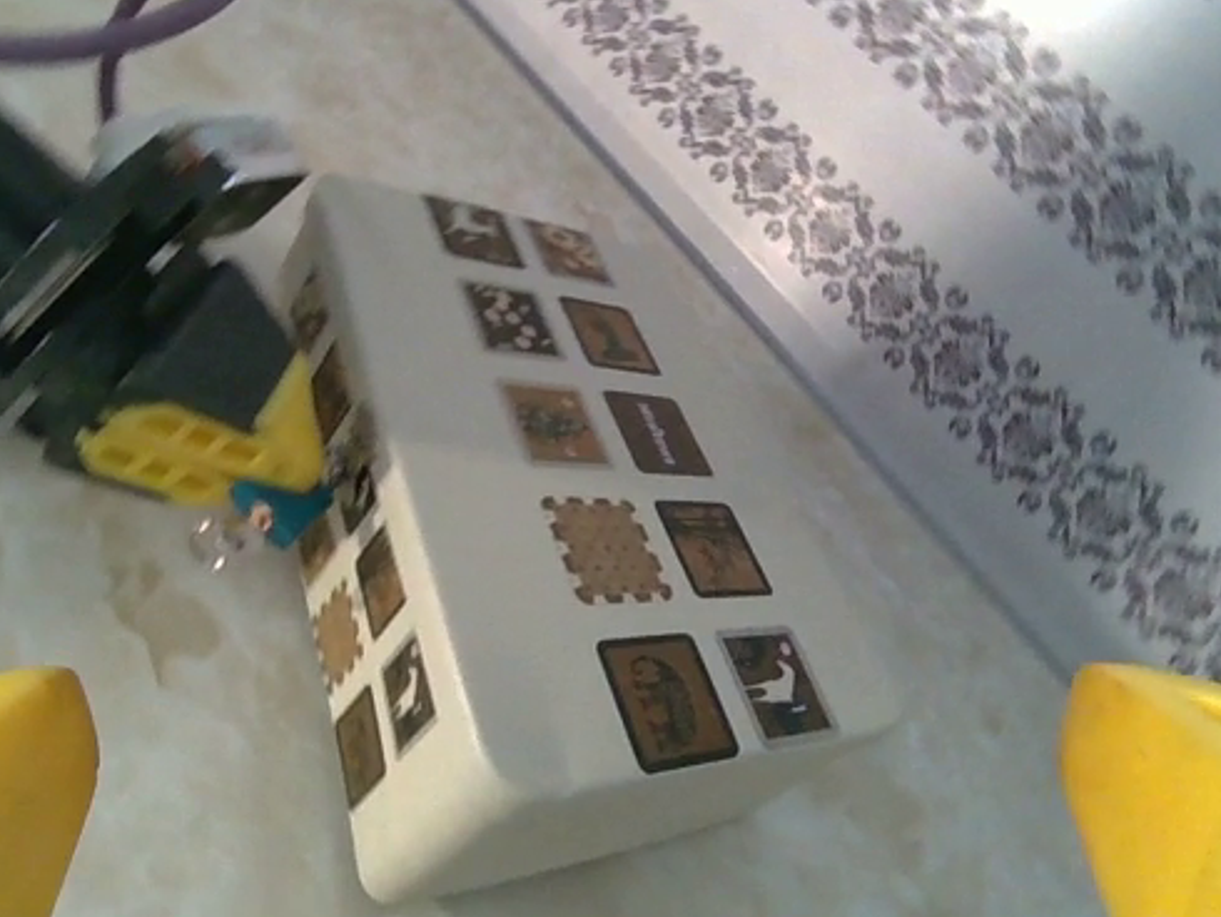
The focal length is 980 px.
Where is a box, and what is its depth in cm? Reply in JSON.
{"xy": [524, 561], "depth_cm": 29.8}
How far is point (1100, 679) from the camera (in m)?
0.089
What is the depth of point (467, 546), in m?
0.291
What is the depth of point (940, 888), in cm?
40.6
